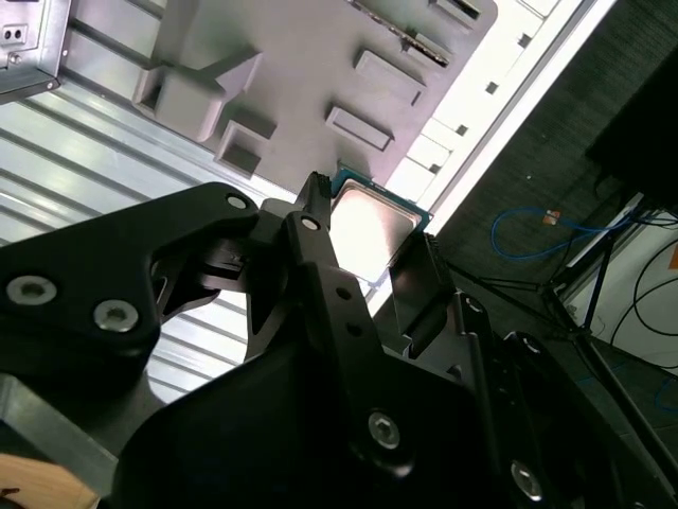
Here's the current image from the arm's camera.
**Which is nearer to us in this shot, the surface at (282, 237) or the cpu located at (373, 232)? Answer in JSON.**
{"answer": "surface at (282, 237)"}

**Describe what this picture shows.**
A black robotic gripper holds a square computer chip above an open metal case with a grey plastic cover inside.

**How far are the cpu located at (373, 232) and the surface at (332, 173) from each other? (in cm) Answer in JSON.**
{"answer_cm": 22.5}

**Compare the depth of the surface at (466, 370) and the surface at (285, 144). Which is farther? Answer in JSON.**
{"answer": "surface at (285, 144)"}

**Would the surface at (346, 179) be more than 26cm from the camera in this shot? Answer in JSON.**
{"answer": false}

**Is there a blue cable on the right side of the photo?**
Yes, a blue cable is visible on the right side.

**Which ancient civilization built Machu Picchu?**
The Inca

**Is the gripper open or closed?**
It is partly open, with its fingers closed on the object between them.

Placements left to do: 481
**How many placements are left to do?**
There are 481 placements left to do.

